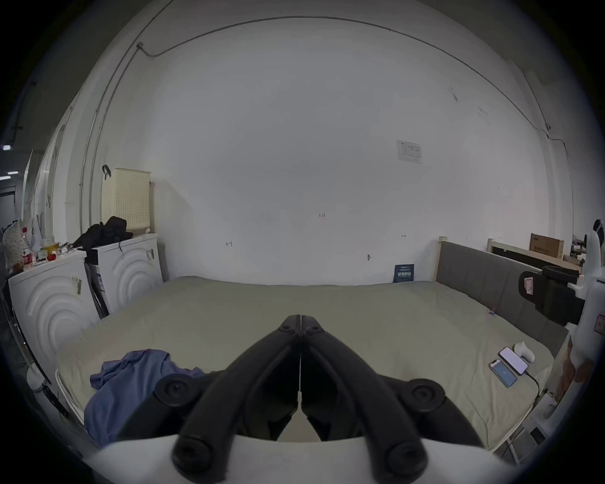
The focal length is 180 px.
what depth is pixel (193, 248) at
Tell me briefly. 1173 mm from the camera.
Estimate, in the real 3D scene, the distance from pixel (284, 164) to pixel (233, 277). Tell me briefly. It's about 845 mm.
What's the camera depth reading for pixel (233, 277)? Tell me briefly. Depth: 1199 mm.
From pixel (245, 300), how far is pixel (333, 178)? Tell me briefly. Approximately 908 mm.
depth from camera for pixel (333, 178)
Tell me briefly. Its depth is about 1097 mm.
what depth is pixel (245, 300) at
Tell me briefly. About 897 mm from the camera.
